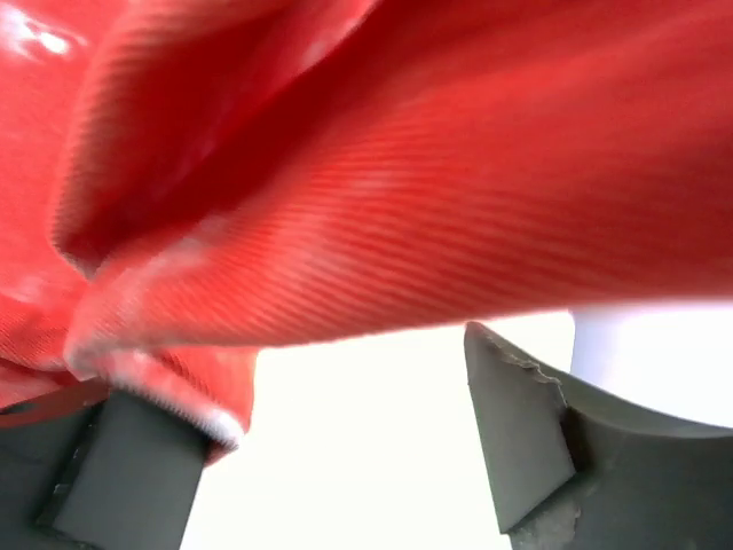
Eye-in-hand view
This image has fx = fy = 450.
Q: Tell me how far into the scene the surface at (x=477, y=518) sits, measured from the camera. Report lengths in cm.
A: ~27.1 centimeters.
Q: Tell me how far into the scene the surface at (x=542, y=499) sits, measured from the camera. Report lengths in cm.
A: ~8.1 centimeters.
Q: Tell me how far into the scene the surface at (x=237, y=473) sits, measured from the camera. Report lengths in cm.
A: ~19.3 centimeters.
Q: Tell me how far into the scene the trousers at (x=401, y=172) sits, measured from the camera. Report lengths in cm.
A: ~7.1 centimeters.
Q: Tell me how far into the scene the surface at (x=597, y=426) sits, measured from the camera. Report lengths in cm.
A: ~6.6 centimeters.
